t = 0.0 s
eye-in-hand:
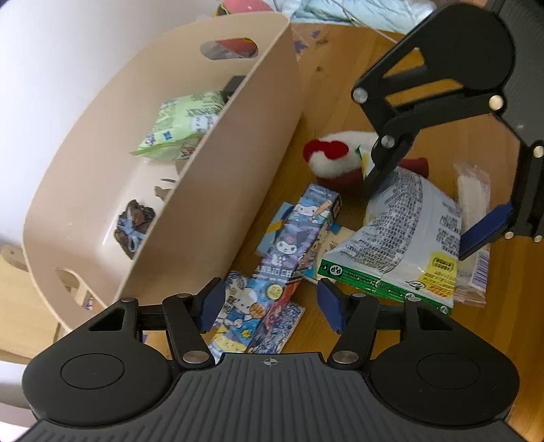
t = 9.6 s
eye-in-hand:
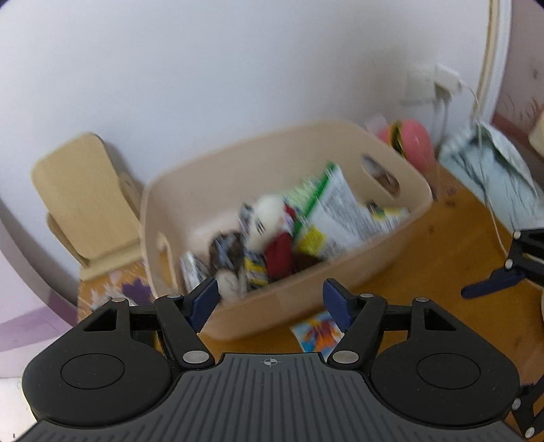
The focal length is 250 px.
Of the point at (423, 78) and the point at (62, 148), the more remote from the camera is the point at (423, 78).
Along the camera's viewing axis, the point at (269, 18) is 25.4 cm out.
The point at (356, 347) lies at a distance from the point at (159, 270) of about 22.6 cm.
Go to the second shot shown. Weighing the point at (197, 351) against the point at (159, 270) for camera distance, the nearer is the point at (197, 351).
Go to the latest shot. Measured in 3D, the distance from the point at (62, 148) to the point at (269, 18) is 32.6 cm.
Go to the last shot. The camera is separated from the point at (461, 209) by 36.1 cm.
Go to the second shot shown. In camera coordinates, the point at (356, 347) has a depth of 6.6 cm.
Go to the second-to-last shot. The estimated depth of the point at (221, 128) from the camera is 13.6 cm.
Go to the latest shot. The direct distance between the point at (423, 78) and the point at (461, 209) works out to 29.1 cm.
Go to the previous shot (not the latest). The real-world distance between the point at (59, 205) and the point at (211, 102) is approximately 18.9 cm.
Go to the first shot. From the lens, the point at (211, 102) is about 21.8 cm away.
